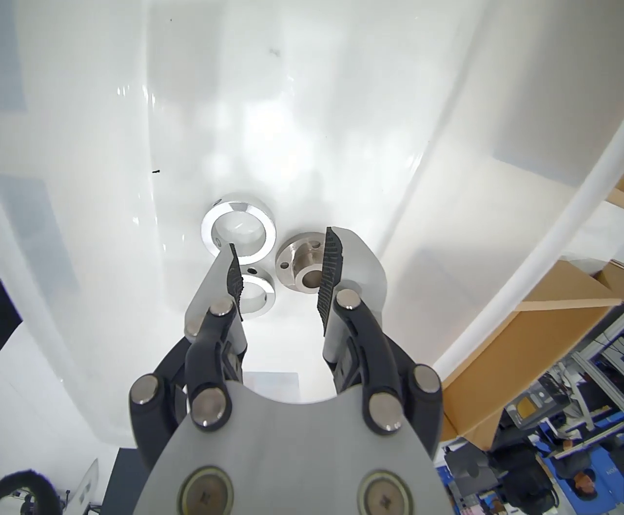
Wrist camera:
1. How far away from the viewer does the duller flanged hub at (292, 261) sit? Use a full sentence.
In camera coordinates, the duller flanged hub at (292, 261) has a depth of 18.3 cm.
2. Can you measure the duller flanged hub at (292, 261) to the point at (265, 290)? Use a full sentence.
The 3D distance between the duller flanged hub at (292, 261) and the point at (265, 290) comes to 3.4 cm.
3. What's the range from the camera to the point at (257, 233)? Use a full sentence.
From the lens, the point at (257, 233) is about 17.6 cm away.
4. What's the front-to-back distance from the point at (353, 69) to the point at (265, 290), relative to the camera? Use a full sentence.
How much farther the point at (265, 290) is than the point at (353, 69) from the camera: 6.6 cm.
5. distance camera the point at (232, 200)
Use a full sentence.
From the lens, the point at (232, 200) is about 15.0 cm away.
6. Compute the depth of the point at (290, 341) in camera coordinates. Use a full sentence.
The point at (290, 341) sits 25.1 cm from the camera.
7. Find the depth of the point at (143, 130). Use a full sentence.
From the look of it, the point at (143, 130) is 13.0 cm from the camera.
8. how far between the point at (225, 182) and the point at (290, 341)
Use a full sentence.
As the crow flies, the point at (225, 182) to the point at (290, 341) is 17.7 cm.
